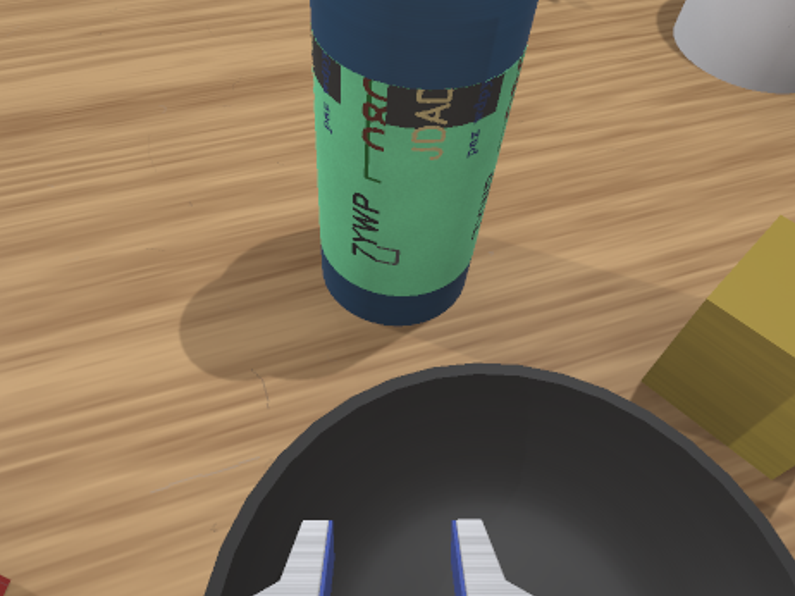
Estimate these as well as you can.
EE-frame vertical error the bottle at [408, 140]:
70 mm up
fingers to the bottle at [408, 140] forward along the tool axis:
36 mm
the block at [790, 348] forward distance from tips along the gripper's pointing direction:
30 mm
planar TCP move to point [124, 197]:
88 mm left; 43 mm up
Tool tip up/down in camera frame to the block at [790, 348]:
up
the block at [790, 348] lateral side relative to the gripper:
right
